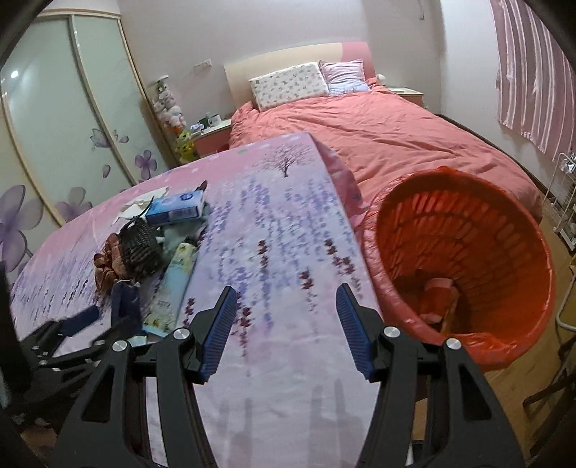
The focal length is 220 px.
Checking: how far is pixel (214, 415) from my camera right now (m)?
Looking through the camera, pixel (214, 415) is about 0.120 m away.
camera to the orange basket at (468, 223) distance pls
In m, please.
In camera coordinates, the orange basket at (468, 223) has a depth of 0.286 m.
How far apart are pixel (170, 236) and the bed at (378, 144) in real space, point to point (m)?
As the crow flies, pixel (170, 236) to the bed at (378, 144) is 0.970 m.
